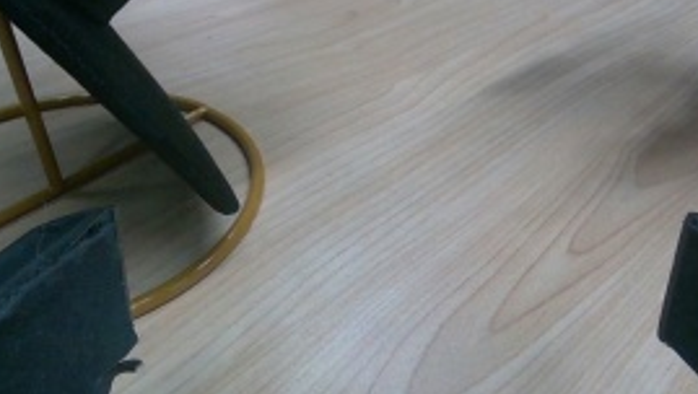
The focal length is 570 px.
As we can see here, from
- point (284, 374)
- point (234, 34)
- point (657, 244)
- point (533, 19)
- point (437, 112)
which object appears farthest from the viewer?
point (533, 19)

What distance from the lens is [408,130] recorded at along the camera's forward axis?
0.871 feet

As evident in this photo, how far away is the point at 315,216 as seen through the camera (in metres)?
0.214

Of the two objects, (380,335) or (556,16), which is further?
(556,16)

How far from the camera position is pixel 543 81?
12.26 inches

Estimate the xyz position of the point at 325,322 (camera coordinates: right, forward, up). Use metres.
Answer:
(-0.007, 0.172, -0.039)

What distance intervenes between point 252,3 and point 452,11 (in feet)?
0.463

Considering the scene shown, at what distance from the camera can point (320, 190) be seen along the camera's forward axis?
0.227 meters

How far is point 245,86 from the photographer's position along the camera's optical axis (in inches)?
11.84

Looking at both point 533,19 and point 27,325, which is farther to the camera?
point 533,19

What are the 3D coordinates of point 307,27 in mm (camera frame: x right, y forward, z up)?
(-27, 369, 110)

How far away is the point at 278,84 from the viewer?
30.3 cm

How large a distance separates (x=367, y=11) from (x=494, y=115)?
157 millimetres

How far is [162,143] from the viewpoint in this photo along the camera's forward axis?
0.468ft

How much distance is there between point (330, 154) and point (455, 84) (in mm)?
97

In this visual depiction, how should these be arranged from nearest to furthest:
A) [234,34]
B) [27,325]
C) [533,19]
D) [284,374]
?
[27,325], [284,374], [234,34], [533,19]

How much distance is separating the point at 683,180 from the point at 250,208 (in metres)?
0.180

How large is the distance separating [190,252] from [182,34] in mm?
206

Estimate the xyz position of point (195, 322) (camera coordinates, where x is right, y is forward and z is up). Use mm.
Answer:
(-47, 172, -39)

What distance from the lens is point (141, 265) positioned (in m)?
0.192

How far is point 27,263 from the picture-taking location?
0.239 ft

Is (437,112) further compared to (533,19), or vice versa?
(533,19)

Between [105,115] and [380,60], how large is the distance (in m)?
0.153
